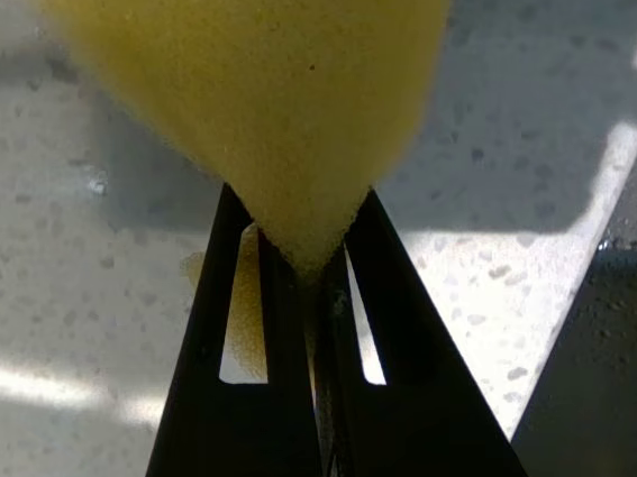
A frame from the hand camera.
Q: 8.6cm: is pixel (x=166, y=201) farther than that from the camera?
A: Yes
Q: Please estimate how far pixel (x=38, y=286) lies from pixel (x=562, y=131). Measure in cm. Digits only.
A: 10.5
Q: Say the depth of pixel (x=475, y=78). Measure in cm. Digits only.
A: 12.2
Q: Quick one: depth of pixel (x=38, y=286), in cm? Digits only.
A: 14.7
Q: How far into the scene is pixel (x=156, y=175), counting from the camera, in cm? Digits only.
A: 13.2
